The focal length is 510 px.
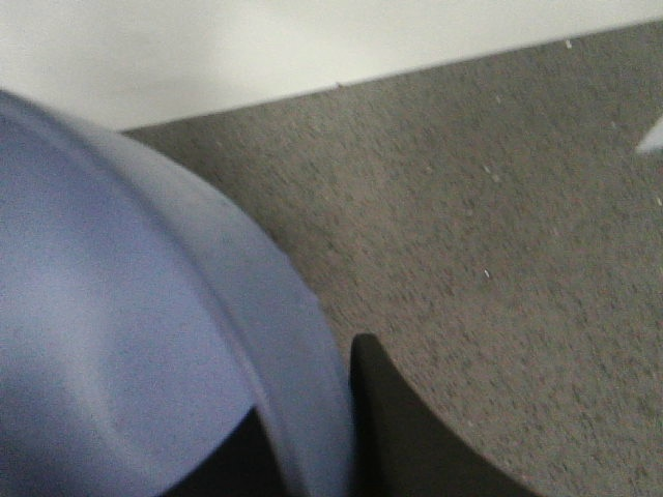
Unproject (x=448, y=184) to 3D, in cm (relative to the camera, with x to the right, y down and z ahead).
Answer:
(8.9, -4.2, 39.9)

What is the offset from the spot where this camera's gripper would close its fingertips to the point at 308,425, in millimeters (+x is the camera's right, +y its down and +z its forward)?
(-5, -5, -44)

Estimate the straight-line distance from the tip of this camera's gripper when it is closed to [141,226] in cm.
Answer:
7.3

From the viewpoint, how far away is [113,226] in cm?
15.0

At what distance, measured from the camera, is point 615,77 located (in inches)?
16.62

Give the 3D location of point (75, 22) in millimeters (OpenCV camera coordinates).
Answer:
(-181, -150, 356)

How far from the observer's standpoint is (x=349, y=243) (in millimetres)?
389

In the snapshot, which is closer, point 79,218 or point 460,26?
point 79,218

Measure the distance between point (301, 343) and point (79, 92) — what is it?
40.8 cm

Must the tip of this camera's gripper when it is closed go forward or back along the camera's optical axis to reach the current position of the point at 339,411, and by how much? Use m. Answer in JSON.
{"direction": "back", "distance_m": 0.031}

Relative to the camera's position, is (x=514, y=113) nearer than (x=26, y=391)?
No

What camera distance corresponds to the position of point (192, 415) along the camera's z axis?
0.465ft

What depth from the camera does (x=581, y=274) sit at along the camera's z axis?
0.36 meters

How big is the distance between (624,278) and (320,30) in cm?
29.5

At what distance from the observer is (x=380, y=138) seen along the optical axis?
1.387 ft

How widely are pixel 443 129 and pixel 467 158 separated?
3.3 centimetres

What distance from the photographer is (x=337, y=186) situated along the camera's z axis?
40.9 cm

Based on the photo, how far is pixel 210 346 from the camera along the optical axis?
5.45 inches

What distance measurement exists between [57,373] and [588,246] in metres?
0.34

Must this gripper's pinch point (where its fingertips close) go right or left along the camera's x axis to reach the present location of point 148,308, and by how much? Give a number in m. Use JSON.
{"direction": "left", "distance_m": 0.056}

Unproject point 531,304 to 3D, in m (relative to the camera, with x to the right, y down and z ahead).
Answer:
(0.137, 0.047, 0.356)

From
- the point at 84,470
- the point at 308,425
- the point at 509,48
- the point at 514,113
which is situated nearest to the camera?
the point at 308,425

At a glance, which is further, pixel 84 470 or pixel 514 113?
pixel 514 113

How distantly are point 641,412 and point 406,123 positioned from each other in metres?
0.27

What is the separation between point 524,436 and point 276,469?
303 millimetres

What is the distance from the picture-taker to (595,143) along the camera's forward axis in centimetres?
40.0

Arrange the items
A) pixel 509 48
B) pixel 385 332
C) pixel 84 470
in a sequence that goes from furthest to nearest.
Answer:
pixel 509 48 > pixel 385 332 > pixel 84 470
